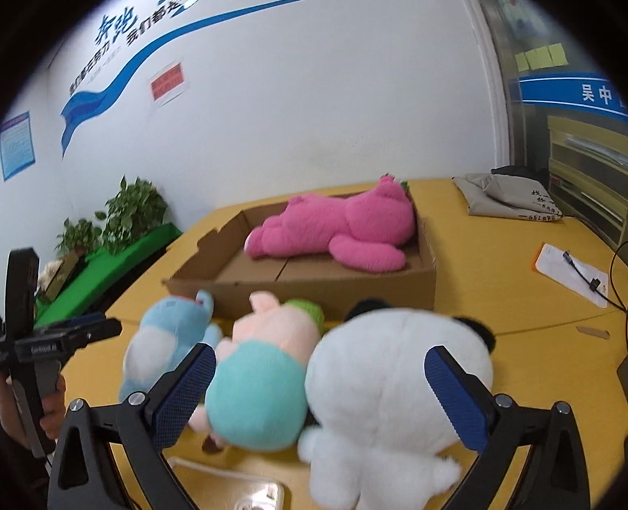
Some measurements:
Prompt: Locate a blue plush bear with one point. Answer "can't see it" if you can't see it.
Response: (162,343)

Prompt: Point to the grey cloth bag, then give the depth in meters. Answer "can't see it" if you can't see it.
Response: (508,193), 0.525 m

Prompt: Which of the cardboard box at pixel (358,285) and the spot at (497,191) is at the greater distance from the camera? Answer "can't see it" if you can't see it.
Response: the spot at (497,191)

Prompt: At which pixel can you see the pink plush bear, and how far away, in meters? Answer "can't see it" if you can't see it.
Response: (341,229), 0.459 m

